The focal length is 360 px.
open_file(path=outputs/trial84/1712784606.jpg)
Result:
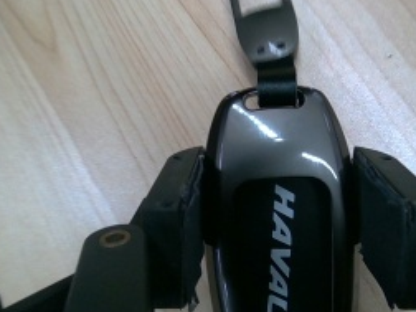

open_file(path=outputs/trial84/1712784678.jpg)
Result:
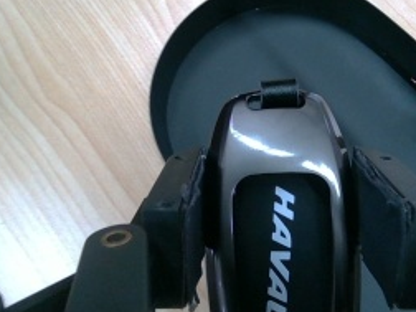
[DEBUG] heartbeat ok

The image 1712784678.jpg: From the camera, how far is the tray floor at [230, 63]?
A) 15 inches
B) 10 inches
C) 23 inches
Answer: B) 10 inches
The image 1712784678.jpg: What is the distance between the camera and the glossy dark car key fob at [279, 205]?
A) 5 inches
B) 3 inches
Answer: B) 3 inches
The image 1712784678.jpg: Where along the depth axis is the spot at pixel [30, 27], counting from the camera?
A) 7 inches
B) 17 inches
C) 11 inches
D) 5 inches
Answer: C) 11 inches
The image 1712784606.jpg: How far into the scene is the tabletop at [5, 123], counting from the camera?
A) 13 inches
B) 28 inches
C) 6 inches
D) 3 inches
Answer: C) 6 inches
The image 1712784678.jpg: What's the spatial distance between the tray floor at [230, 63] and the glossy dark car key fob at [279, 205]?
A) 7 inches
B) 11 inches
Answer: A) 7 inches
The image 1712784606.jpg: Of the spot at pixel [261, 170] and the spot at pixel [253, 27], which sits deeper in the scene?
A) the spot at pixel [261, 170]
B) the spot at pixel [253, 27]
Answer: B) the spot at pixel [253, 27]
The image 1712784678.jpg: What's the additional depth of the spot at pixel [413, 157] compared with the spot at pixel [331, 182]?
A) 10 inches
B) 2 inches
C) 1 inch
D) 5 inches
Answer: D) 5 inches
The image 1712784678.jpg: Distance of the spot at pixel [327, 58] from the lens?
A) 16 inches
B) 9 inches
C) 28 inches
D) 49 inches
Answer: B) 9 inches
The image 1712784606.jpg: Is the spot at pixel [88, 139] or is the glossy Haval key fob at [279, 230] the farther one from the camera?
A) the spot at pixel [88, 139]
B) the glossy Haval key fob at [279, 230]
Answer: A) the spot at pixel [88, 139]
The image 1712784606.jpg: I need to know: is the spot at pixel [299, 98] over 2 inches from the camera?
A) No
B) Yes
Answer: B) Yes
